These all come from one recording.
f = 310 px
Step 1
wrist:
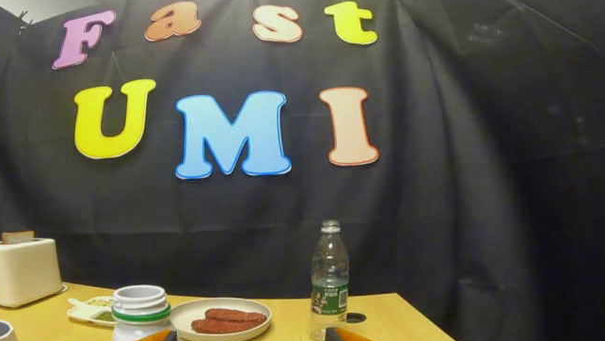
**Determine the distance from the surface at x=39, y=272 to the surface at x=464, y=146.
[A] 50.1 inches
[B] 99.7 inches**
[A] 50.1 inches

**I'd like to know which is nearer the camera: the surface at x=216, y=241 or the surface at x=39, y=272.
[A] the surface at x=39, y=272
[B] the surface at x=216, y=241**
[A] the surface at x=39, y=272

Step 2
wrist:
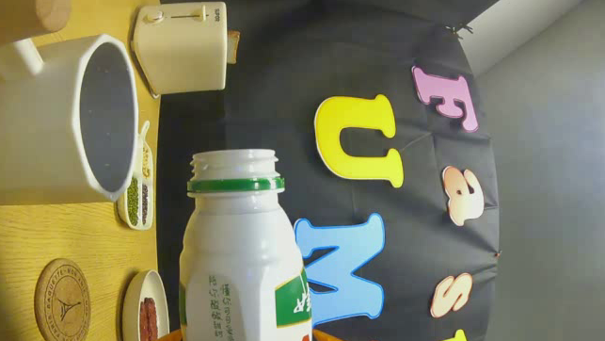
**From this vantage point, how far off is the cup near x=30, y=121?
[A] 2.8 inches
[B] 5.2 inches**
[A] 2.8 inches

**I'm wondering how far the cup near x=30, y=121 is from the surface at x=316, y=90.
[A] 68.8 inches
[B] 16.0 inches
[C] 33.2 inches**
[C] 33.2 inches

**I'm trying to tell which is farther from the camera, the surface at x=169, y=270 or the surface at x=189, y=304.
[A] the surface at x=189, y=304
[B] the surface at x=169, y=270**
[B] the surface at x=169, y=270

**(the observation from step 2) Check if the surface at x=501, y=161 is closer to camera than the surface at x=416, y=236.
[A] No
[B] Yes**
[A] No

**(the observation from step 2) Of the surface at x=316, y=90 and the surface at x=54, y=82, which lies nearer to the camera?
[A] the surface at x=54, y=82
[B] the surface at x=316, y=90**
[A] the surface at x=54, y=82

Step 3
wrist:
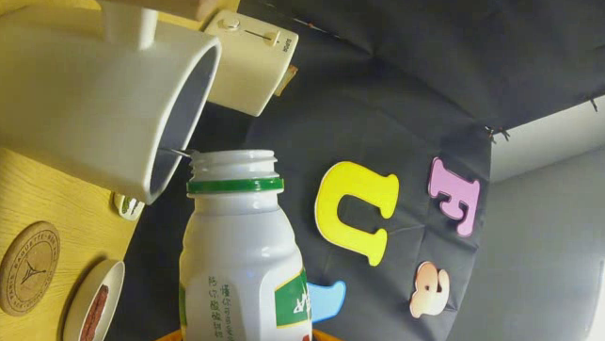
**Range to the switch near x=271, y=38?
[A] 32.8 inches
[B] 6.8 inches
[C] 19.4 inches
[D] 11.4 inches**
[C] 19.4 inches

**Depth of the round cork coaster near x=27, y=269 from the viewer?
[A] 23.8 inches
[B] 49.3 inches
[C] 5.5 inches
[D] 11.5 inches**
[C] 5.5 inches

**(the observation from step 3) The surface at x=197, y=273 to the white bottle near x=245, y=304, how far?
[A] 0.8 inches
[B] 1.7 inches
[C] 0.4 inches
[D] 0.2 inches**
[A] 0.8 inches

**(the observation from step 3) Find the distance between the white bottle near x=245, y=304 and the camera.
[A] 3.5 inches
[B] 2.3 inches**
[A] 3.5 inches

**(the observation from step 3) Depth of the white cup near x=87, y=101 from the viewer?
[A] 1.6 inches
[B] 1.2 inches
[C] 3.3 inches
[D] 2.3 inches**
[C] 3.3 inches

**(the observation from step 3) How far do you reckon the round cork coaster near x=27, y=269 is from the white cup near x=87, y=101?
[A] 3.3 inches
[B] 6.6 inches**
[B] 6.6 inches

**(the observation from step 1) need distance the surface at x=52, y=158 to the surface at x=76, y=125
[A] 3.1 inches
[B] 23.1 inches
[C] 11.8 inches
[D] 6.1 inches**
[D] 6.1 inches

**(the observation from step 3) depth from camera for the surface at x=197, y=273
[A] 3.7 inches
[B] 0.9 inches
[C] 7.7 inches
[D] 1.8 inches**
[A] 3.7 inches

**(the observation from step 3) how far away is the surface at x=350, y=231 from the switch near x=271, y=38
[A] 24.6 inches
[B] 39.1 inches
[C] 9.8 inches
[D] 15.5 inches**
[A] 24.6 inches

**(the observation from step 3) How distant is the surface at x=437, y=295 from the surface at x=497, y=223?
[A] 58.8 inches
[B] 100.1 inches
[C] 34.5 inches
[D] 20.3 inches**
[D] 20.3 inches

